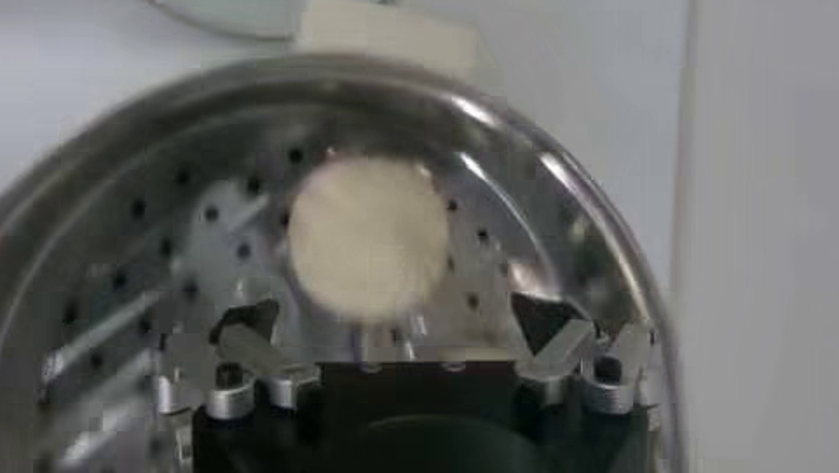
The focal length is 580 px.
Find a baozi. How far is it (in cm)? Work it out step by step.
Position in the image: (365, 238)
Edges: (288, 239), (449, 239)
Size in the image = 449 − 288 = 161 px
Actual size ≈ 7.5 cm
Distance = focal length × actual size / size in the image = 580 × 7.5 / 161 = 27.0 cm
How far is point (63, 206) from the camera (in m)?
0.240
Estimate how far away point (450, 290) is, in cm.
29.8
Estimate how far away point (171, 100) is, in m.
0.209
